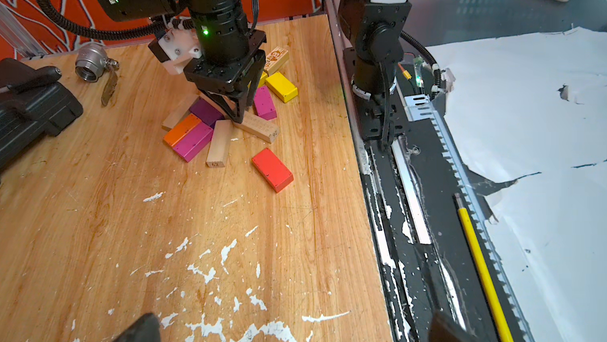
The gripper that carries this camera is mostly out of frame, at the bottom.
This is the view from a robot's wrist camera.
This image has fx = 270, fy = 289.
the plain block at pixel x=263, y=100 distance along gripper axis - 38.3 cm
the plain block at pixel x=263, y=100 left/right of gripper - Left
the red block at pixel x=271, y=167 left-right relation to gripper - Left
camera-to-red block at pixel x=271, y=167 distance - 37.5 cm
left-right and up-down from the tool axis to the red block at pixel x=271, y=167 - Left 3.1 cm and down 7.7 cm
